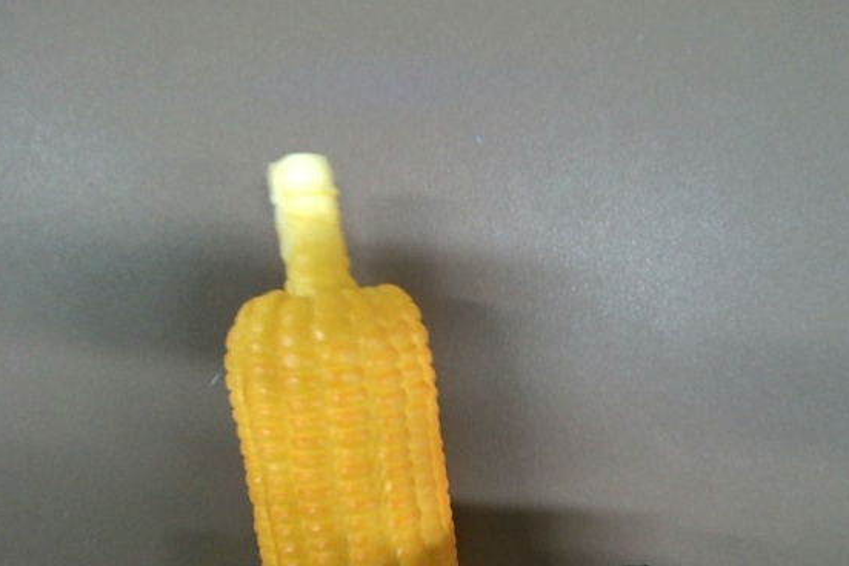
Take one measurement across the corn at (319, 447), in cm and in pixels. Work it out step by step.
Real span ≈ 4.4 cm
Opposite edges: (244, 457), (439, 432)
Span in pixels = √((439 - 244)² + (457 - 432)²) = 197 px
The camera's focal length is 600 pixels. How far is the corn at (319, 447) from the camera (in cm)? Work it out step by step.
Depth = focal length · real span / span in pixels = 600 · 4.4 / 197 = 13.4 cm
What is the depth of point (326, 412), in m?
0.125
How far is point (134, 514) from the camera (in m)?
0.171
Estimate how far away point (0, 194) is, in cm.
15.7
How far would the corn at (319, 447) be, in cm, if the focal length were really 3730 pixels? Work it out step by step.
Depth = focal length · real span / span in pixels = 3730 · 4.4 / 197 = 83.3 cm
